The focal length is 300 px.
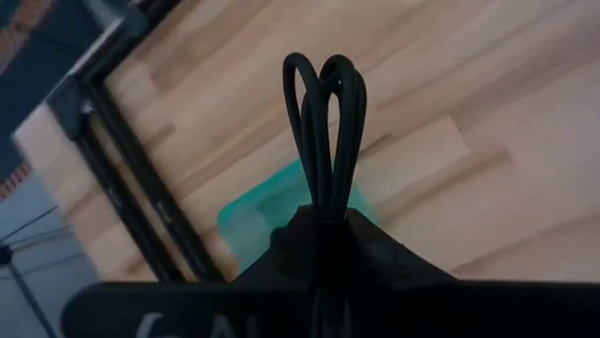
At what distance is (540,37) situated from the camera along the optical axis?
0.801 feet

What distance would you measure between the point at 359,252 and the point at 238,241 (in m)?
0.304

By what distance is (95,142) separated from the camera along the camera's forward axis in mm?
382

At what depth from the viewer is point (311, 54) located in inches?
11.73

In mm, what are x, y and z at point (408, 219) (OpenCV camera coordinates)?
(105, 46, 300)

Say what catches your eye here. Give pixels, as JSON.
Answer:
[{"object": "looped black cable", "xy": [322, 131]}]

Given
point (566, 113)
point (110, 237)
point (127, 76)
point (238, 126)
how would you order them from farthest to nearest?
point (110, 237) > point (127, 76) > point (238, 126) > point (566, 113)

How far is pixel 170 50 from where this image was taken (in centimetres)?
34.1

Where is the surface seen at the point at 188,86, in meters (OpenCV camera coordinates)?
(-0.128, -0.096, 0.342)

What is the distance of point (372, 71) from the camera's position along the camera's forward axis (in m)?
0.285

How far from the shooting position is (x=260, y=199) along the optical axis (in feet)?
1.121

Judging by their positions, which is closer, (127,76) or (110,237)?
(127,76)

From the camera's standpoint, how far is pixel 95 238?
42.2 centimetres

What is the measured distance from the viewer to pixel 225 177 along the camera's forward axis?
35.0 centimetres

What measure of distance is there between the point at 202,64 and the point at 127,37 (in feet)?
0.297

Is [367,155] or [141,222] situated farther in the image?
[141,222]

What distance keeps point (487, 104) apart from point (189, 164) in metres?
0.315

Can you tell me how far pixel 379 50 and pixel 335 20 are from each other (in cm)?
5.1
